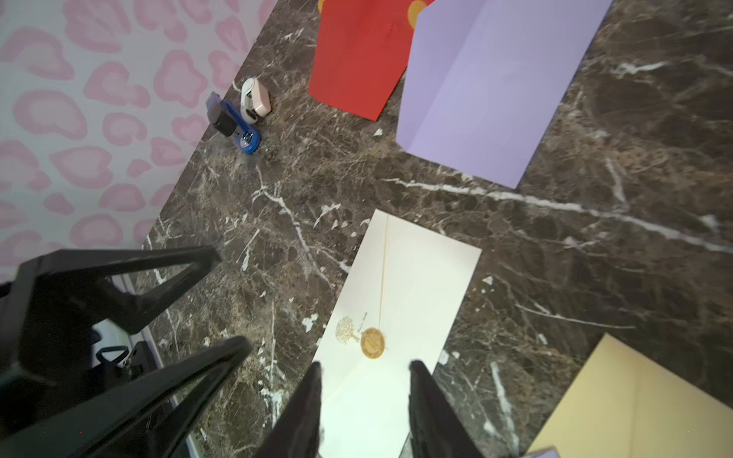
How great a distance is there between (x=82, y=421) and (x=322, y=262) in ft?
0.70

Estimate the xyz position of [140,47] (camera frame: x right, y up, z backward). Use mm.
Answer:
(-369, 280, -422)

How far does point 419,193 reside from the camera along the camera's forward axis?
0.845 ft

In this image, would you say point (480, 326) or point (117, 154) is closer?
point (480, 326)

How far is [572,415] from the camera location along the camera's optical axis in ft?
0.55

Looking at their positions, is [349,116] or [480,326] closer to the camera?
[480,326]

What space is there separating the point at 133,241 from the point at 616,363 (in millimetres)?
748

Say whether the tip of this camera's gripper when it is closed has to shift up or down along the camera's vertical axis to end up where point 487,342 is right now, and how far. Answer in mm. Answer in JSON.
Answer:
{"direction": "down", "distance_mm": 32}

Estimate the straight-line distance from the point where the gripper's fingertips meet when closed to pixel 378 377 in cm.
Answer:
15.6

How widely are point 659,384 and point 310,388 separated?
21.2cm

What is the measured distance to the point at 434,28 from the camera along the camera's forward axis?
10.15 inches

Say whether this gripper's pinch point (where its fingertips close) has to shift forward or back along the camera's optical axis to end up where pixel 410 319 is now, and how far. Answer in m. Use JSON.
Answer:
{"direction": "forward", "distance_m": 0.136}

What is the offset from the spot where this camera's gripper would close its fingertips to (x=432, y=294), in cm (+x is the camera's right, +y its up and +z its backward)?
(6.1, -0.3, -13.2)

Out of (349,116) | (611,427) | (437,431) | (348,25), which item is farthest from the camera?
(348,25)

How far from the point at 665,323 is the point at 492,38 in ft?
0.86

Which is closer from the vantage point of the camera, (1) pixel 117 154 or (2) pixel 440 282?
(2) pixel 440 282

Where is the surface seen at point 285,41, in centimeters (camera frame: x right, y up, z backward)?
(-13.3, 29.9, -43.7)

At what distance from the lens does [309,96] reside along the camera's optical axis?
0.37m

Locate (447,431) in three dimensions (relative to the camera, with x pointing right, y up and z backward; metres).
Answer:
(0.021, -0.046, -0.063)

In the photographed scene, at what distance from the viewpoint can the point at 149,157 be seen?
495 millimetres

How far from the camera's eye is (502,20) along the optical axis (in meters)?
0.26

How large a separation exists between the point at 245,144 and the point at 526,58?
14.65 inches

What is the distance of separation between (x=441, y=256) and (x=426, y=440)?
0.17 meters

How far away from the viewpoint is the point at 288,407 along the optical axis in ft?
0.23

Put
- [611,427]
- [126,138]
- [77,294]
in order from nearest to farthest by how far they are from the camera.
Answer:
[77,294] → [611,427] → [126,138]

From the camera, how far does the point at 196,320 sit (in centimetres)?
37.0

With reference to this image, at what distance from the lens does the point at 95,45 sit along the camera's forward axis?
1.274ft
